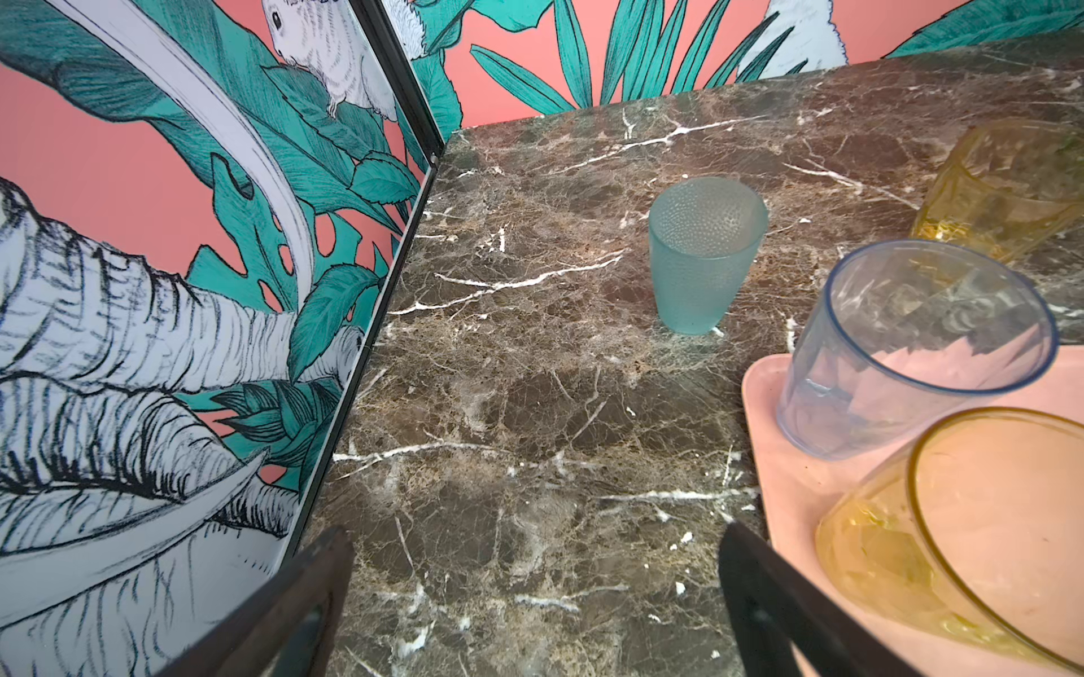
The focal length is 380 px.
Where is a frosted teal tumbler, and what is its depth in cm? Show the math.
Location: (709, 215)
Endpoints: (649, 230), (745, 274)
Apparent size = √((745 - 649)² + (274 - 230)²) = 106 px
Physical size ≈ 7.5 cm
Distance from the camera = focal length · physical size / apparent size = 380 · 7.5 / 106 = 26.9 cm
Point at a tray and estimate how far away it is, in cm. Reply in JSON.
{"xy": [803, 483], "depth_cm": 27.3}
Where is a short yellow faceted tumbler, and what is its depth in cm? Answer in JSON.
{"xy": [909, 541], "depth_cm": 14.8}
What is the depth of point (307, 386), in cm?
42.3
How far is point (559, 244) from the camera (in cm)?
45.4
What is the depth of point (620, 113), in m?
0.555
